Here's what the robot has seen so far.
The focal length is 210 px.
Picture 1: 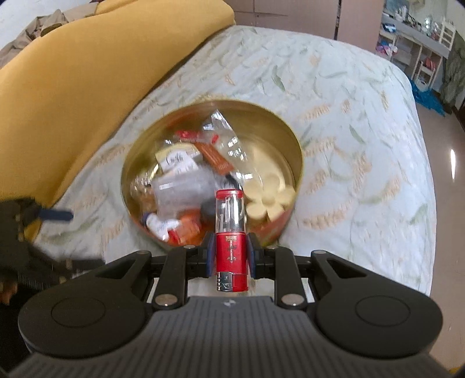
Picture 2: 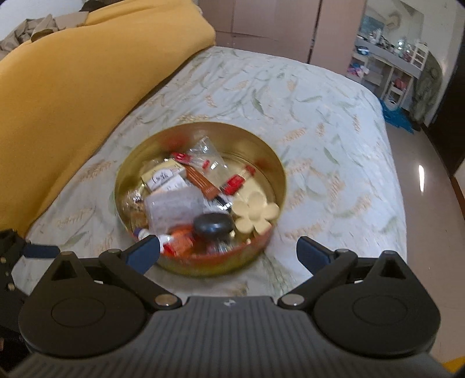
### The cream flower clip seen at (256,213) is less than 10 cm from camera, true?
nope

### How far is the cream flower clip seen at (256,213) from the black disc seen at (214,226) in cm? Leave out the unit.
7.3

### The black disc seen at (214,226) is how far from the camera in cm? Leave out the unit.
29.4

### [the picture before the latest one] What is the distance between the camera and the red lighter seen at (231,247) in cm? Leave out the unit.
12.4

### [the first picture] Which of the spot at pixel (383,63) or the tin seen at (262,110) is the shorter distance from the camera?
tin seen at (262,110)

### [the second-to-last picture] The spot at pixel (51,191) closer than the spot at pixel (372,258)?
nope

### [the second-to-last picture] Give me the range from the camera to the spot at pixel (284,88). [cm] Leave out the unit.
50.0

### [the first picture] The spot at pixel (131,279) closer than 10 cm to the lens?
yep

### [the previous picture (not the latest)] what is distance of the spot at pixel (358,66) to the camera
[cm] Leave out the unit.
55.7

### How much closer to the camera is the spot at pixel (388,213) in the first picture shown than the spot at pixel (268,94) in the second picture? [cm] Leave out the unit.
33.9

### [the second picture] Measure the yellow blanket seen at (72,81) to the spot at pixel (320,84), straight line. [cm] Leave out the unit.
77.9

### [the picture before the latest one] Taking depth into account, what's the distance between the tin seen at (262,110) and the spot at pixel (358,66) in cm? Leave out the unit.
51.8

